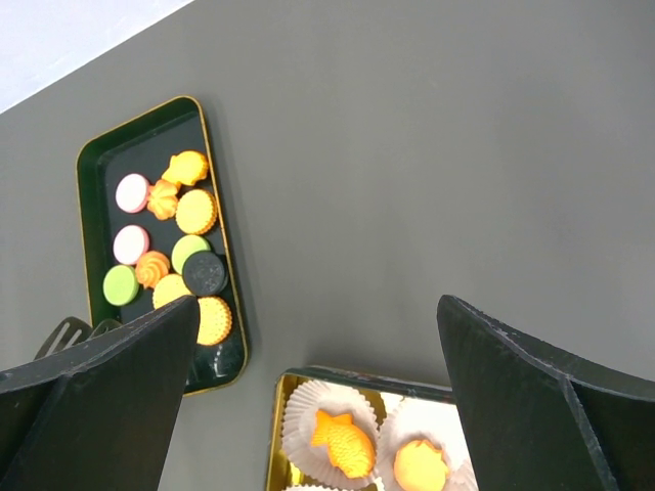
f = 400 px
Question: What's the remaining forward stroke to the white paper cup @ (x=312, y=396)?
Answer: About 45 mm.

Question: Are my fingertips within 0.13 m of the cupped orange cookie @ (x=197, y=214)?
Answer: No.

